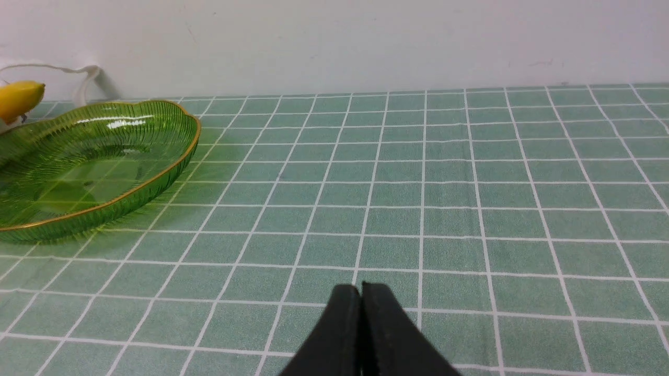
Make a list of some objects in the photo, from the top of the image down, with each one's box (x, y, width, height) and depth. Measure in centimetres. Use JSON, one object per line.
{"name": "yellow lemon", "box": [0, 80, 45, 44], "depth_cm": 49.3}
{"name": "green plastic tray", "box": [0, 100, 201, 142], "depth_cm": 49.5}

